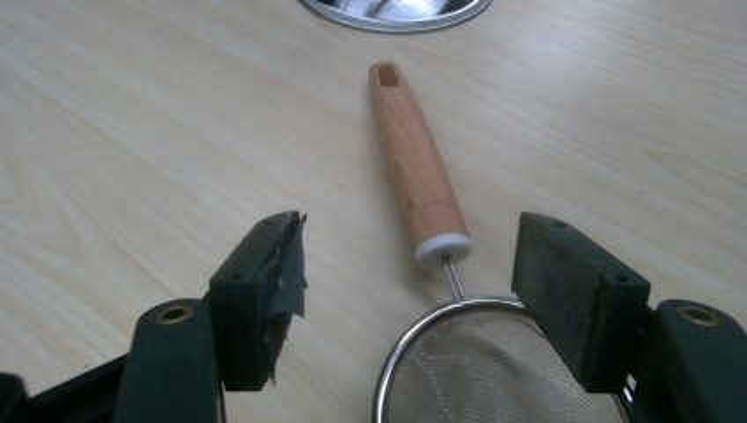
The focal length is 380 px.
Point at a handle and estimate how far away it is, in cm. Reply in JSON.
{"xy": [432, 215], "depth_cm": 13.2}
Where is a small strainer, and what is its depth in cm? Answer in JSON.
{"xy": [476, 369], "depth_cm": 12.9}
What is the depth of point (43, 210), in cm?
16.6
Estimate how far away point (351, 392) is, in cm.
12.9
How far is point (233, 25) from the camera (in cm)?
23.8
